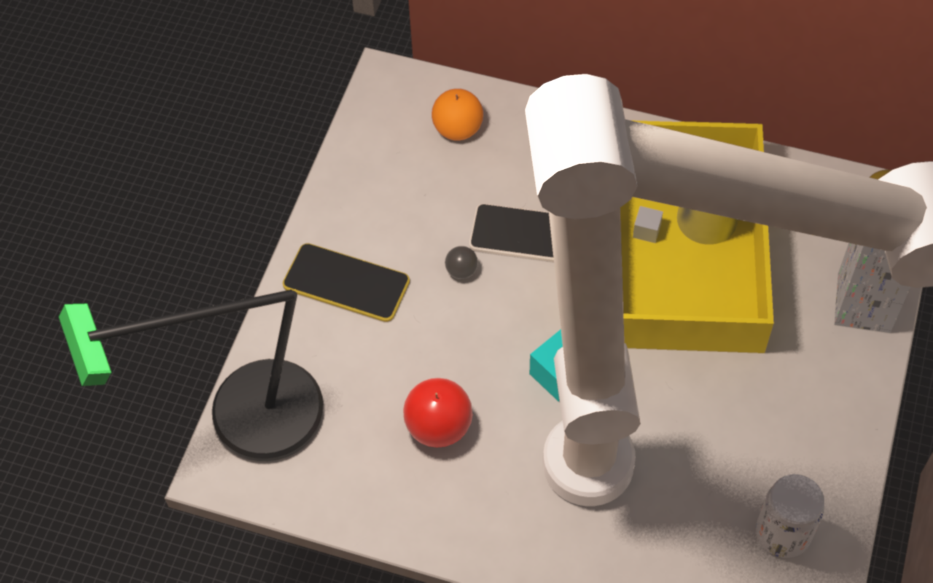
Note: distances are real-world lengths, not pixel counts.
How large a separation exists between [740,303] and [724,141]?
229mm

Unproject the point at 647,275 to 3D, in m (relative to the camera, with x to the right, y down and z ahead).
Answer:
(0.233, -0.021, 1.994)

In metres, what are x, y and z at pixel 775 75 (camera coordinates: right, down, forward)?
(0.457, -0.320, 2.300)

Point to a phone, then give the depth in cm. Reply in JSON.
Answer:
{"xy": [346, 282], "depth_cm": 199.1}

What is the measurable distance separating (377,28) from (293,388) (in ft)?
5.186

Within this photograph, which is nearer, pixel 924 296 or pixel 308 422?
pixel 308 422

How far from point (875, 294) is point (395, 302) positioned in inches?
23.36

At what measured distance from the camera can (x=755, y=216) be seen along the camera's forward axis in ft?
4.511

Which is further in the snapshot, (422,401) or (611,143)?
(422,401)

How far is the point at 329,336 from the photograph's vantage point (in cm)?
196.0

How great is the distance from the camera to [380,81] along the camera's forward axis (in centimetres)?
216.8

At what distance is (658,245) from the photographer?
6.618ft

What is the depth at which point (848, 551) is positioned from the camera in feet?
5.903

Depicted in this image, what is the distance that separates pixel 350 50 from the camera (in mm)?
3298

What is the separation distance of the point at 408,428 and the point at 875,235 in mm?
646

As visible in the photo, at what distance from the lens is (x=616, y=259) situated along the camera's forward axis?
1427 mm

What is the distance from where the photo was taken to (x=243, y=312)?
2.971 m

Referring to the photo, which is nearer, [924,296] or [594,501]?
[594,501]

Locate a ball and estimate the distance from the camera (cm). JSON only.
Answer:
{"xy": [461, 262], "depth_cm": 196.6}
